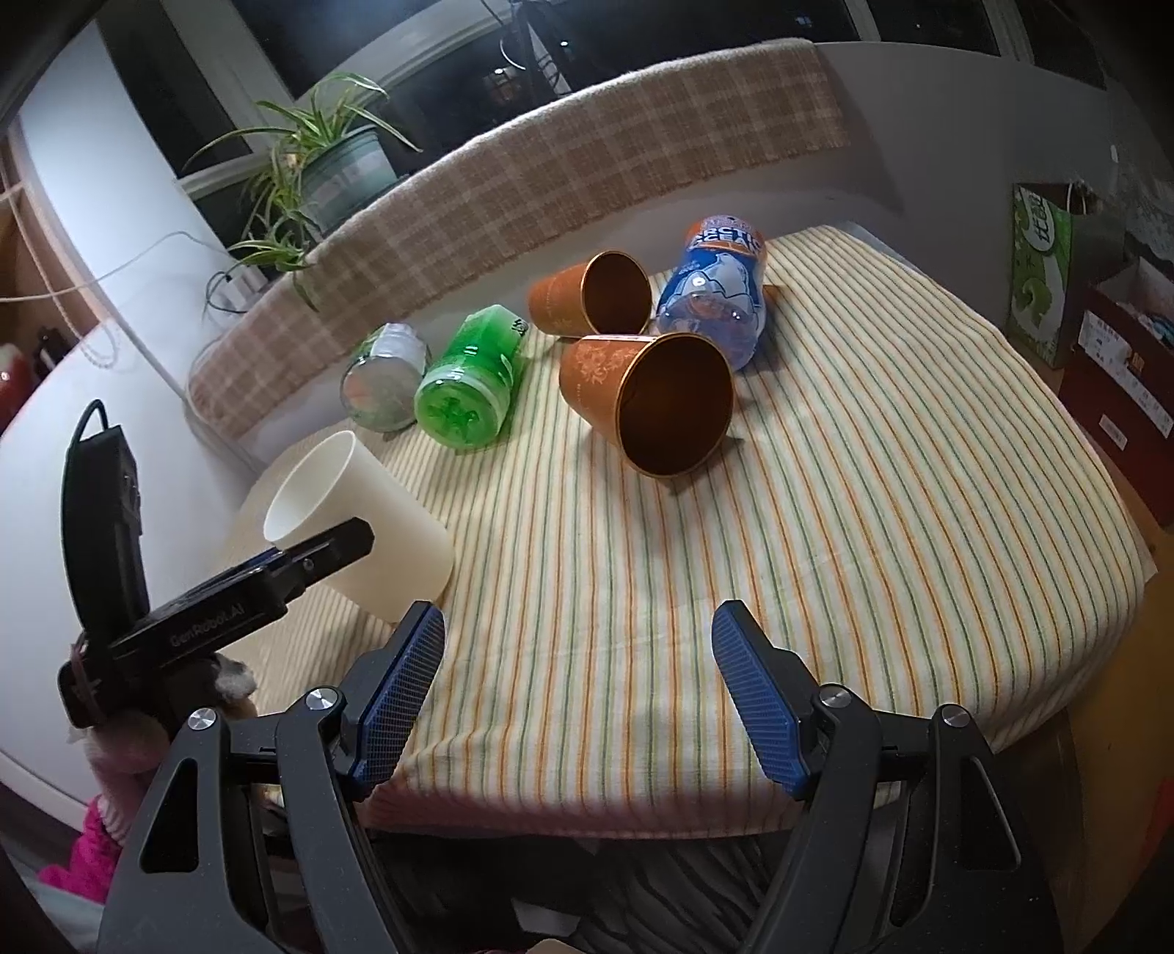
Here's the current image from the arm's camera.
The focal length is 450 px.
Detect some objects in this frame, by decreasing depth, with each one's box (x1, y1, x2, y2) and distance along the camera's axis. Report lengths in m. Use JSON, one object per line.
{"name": "potted spider plant", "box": [192, 73, 420, 241], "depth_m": 0.407}
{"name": "brown cup", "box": [528, 250, 652, 338], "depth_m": 0.337}
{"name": "green bottle", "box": [415, 305, 529, 450], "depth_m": 0.297}
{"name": "brown cup", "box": [560, 333, 734, 478], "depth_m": 0.249}
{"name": "blue plastic bottle", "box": [655, 216, 766, 371], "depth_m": 0.225}

